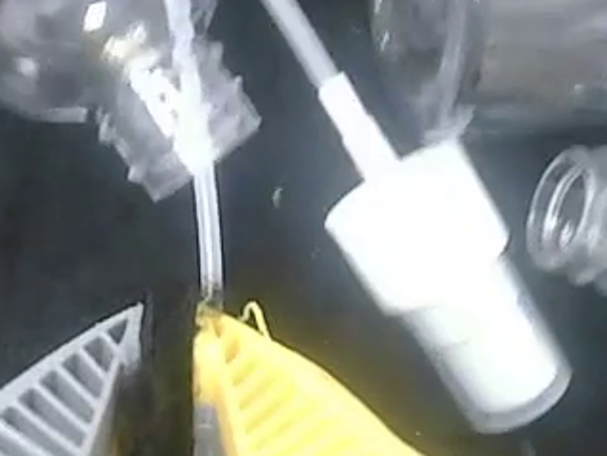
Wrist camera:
How far is the spot at pixel (25, 184) from me, looking through this camera? [inches]
5.6 inches
Which is at a greater distance from the camera, the spot at pixel (252, 56) or the spot at pixel (522, 33)?
the spot at pixel (252, 56)
camera to the spot at pixel (449, 334) longer than camera to the spot at pixel (329, 418)? Return a boolean.
true
Can you tell me whether the spot at pixel (317, 453) or the spot at pixel (514, 428) is closer to the camera?
the spot at pixel (317, 453)
How much distance lies between the spot at pixel (329, 418) and the spot at pixel (449, 334), point to point? [inches]
1.5 inches
